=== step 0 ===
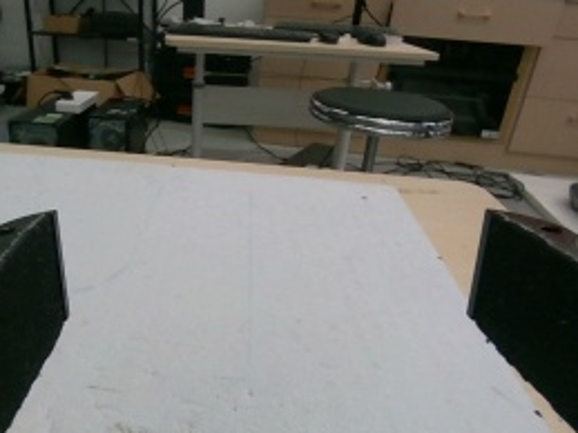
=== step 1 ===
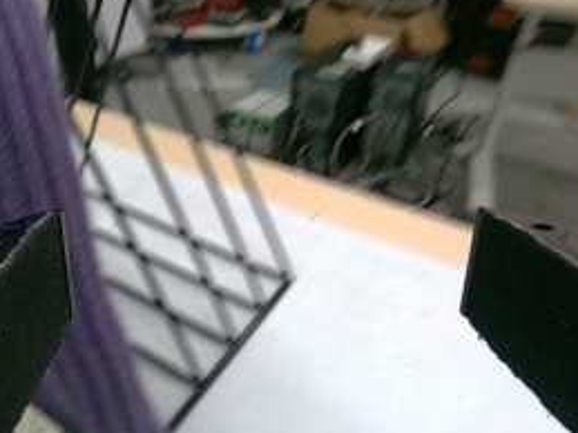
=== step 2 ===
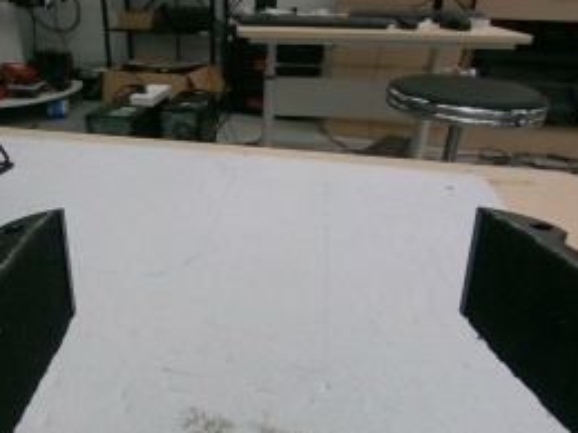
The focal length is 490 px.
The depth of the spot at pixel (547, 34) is 2.34 m.
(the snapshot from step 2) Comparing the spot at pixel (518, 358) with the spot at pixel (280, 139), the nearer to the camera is the spot at pixel (518, 358).
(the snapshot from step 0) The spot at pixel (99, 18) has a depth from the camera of 2.72 m.
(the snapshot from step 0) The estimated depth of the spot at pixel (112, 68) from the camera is 3.05 m.
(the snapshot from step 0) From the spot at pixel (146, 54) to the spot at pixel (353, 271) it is 2.94 m.
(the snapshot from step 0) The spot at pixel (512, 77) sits 2.53 m from the camera.
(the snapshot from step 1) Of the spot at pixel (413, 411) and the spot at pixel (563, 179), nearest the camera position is the spot at pixel (413, 411).
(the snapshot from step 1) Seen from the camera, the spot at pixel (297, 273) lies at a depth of 0.32 m.
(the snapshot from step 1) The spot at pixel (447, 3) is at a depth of 2.58 m.
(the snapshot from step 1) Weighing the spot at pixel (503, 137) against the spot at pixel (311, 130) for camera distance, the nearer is the spot at pixel (311, 130).
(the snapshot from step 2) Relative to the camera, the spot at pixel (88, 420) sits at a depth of 0.17 m.
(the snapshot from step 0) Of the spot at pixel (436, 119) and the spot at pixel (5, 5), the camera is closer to the spot at pixel (436, 119).
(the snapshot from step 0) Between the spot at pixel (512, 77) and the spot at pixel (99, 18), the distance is 2.25 m.
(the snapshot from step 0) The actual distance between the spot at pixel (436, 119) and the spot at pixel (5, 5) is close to 2.91 m.
